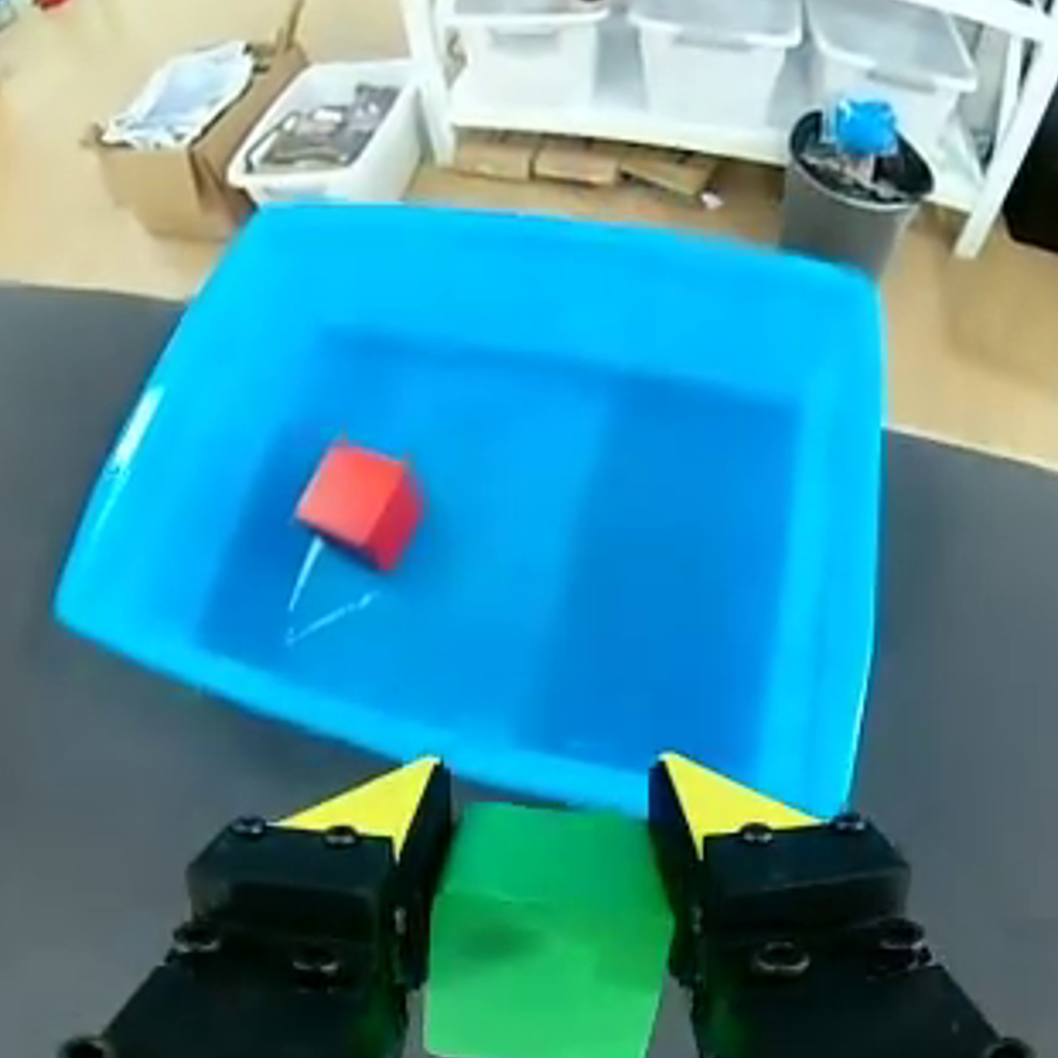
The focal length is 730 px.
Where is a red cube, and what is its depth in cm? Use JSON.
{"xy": [356, 506], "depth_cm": 22.5}
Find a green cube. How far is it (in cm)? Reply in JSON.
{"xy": [547, 984], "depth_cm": 8.4}
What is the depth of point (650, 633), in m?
0.23
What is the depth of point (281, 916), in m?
0.07
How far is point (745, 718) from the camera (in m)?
0.22
